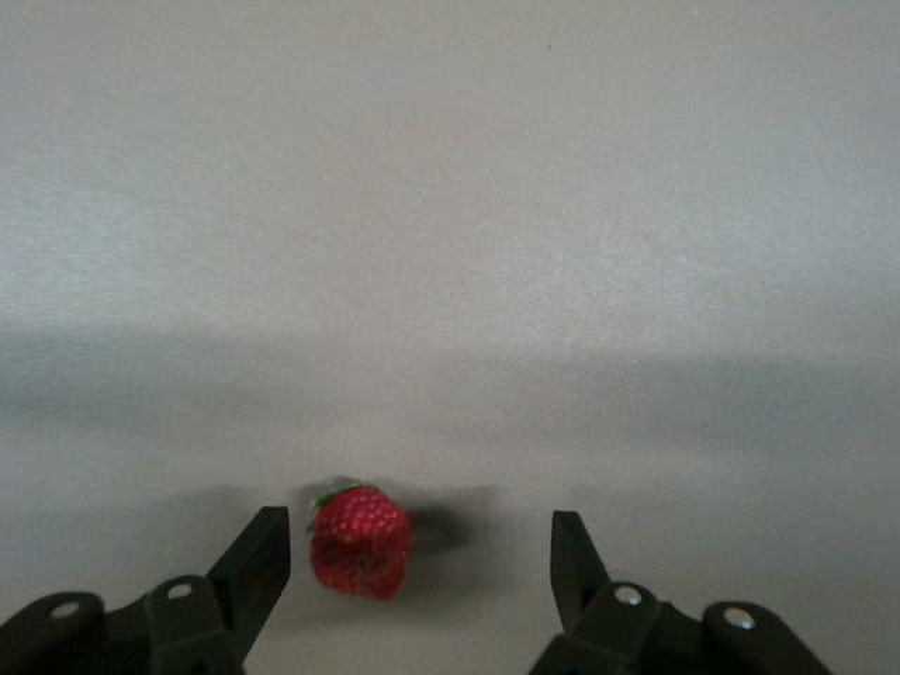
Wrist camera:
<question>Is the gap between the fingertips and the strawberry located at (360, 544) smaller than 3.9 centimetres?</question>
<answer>Yes</answer>
